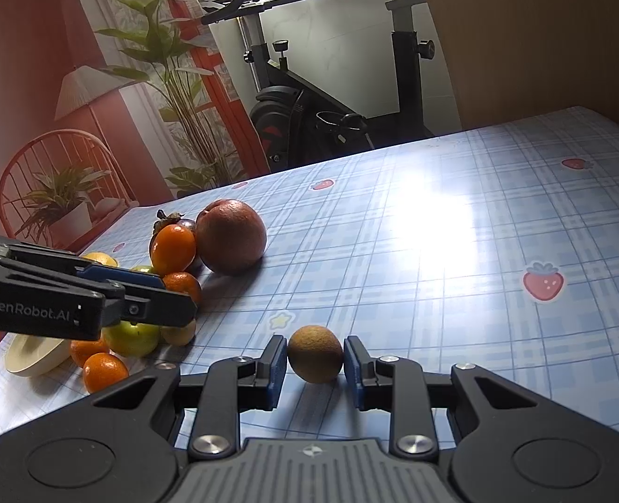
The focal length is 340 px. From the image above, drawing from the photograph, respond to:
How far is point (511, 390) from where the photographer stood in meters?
0.069

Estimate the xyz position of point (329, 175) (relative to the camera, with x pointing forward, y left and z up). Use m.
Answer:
(0.411, -0.024, 0.091)

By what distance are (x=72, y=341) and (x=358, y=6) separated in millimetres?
1320

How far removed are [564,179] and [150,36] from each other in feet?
3.912

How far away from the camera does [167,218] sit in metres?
0.307

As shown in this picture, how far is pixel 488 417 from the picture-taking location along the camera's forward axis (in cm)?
5.9

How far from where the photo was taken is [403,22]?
0.732m

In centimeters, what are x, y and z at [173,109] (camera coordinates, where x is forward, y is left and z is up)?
(102.5, 44.8, 46.9)

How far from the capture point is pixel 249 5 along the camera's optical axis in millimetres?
947

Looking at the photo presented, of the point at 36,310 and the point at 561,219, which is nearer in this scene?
the point at 36,310

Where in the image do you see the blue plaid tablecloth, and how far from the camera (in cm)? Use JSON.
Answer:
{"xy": [479, 249], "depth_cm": 20.7}

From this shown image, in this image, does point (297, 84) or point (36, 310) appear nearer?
point (36, 310)

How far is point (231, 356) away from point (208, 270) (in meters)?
0.128

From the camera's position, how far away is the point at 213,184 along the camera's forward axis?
1.166 metres

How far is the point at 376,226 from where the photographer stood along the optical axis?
275mm

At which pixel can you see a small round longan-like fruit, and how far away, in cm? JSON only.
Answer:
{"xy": [315, 354], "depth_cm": 14.0}

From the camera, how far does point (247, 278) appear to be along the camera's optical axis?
28.3 centimetres

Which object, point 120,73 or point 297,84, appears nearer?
point 120,73

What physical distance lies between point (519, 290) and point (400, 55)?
2.734 ft

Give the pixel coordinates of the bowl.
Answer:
(38, 357)
